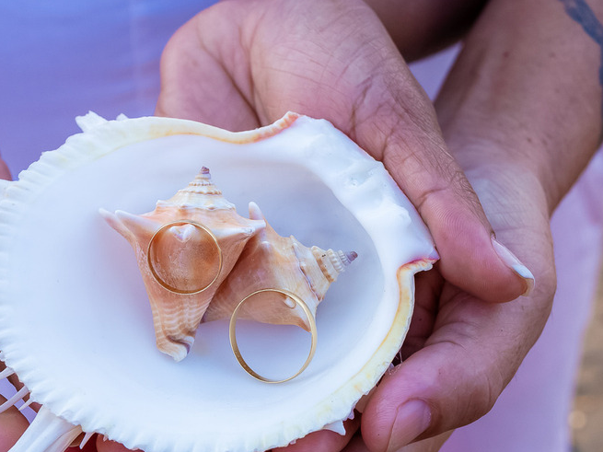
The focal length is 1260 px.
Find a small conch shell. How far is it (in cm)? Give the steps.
Location: (185, 257)
Edges: (166, 353), (203, 168)
Span in pixels = sqrt((203 - 166)^2 + (353 - 168)^2) = 189 px
True span: about 4.6 cm
Depth = focal length * true span / span in pixels = 1260 * 4.6 / 189 = 30.7 cm
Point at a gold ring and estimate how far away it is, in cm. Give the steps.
Location: (310, 335)
Edges: (237, 361), (310, 310)
Span in pixels = sqrt((310 - 237)^2 + (361 - 310)^2) = 89 px
True span: about 2.1 cm
Depth = focal length * true span / span in pixels = 1260 * 2.1 / 89 = 29.7 cm
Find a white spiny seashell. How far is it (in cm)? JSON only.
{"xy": [109, 317], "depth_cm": 32.2}
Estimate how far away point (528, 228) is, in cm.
29.9
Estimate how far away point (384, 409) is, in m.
0.270
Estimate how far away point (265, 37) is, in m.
0.325
